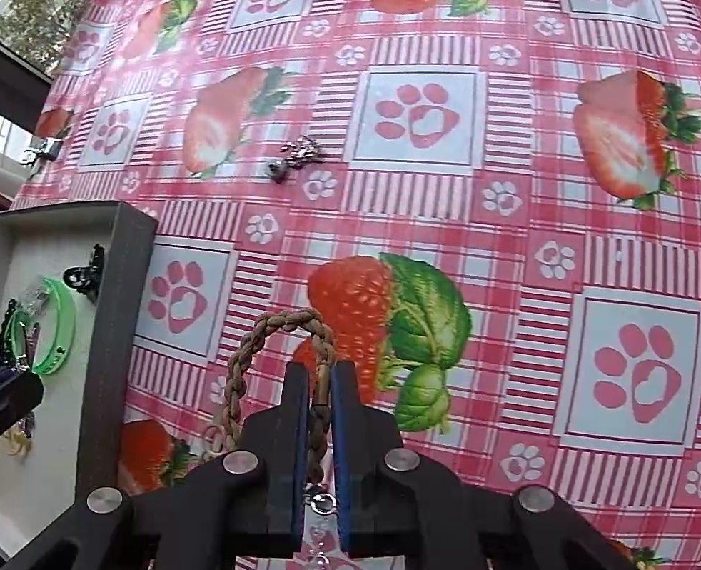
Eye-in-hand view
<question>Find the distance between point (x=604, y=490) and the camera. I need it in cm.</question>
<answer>16.2 centimetres</answer>
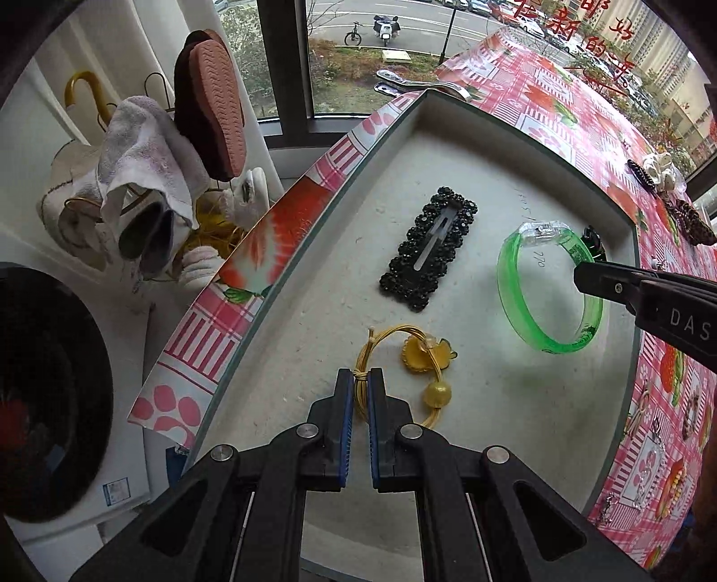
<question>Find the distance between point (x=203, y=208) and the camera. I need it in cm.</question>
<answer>62.8 centimetres</answer>
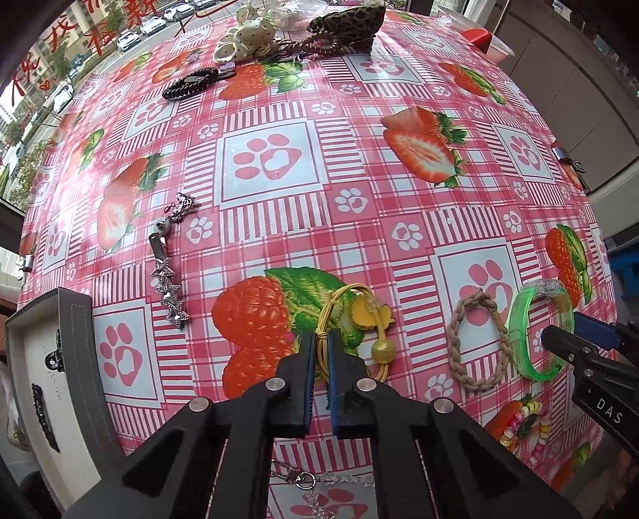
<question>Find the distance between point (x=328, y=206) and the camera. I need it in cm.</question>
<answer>14.9 centimetres</answer>
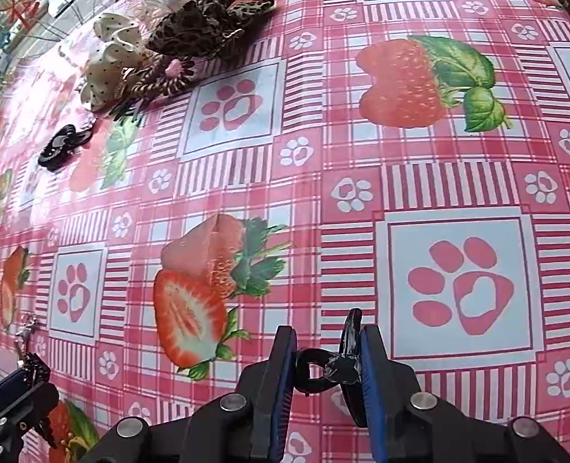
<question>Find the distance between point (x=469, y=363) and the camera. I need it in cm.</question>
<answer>12.5 centimetres</answer>
